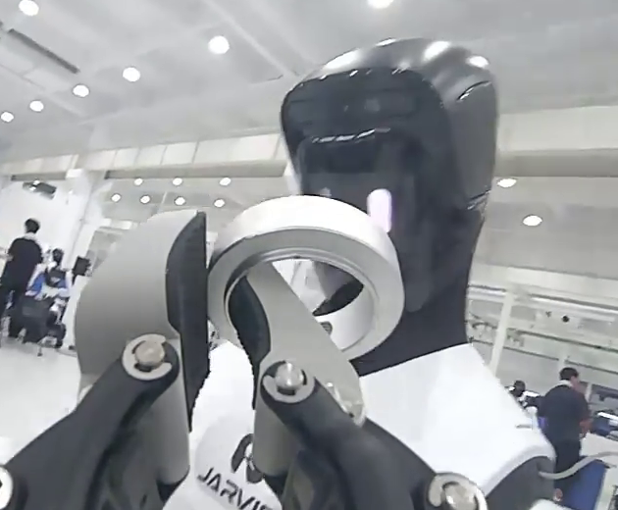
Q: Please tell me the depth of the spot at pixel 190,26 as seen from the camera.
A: About 538.1 cm.
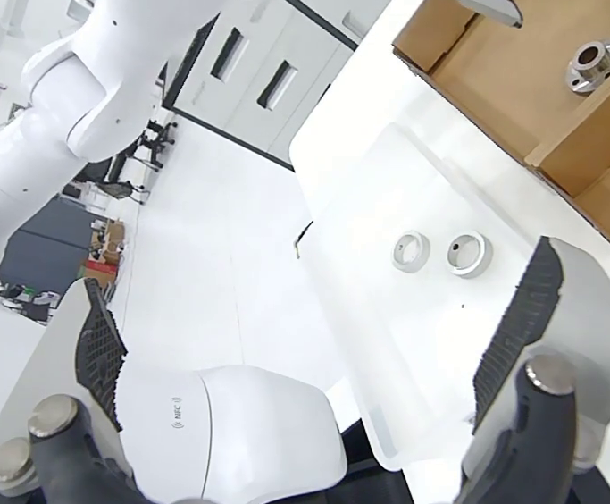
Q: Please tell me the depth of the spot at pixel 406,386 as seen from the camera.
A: About 46.1 cm.
